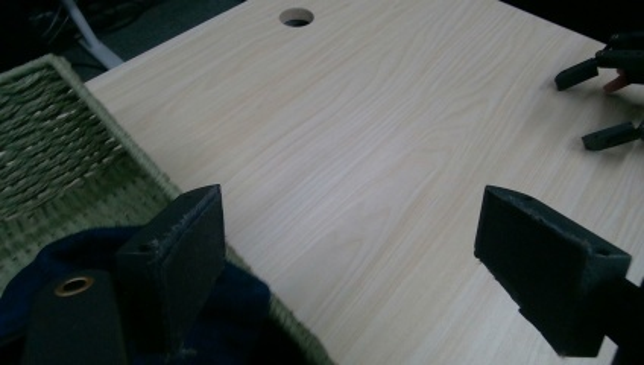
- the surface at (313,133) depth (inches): 13.8
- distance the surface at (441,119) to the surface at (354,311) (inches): 9.0
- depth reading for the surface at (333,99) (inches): 14.9
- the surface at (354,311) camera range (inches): 10.1
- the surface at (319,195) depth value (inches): 12.2
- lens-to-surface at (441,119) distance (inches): 14.4
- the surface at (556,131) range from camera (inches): 14.3
